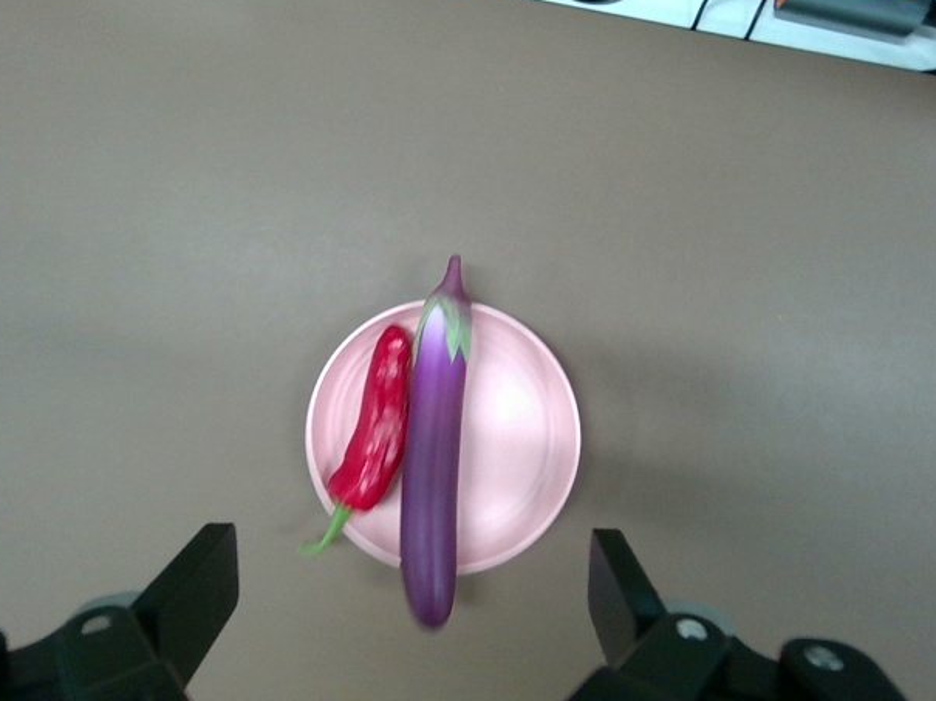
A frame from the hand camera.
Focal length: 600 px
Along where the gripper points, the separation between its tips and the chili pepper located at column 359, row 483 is 25.4 cm.
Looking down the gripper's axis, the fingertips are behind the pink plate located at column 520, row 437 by 27.5 cm.
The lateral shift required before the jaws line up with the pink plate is 6.0 cm to the right.
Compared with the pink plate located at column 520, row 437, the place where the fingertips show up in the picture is lower.
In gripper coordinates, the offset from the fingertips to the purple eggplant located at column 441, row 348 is 0.3 cm to the right, 3.3 cm up and 23.7 cm forward.
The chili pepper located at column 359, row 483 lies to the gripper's left.
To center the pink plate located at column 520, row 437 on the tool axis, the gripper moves 6.0 cm to the right and 3.6 cm down.
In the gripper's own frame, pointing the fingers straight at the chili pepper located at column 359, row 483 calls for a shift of 5.5 cm to the left and 6.4 cm down.
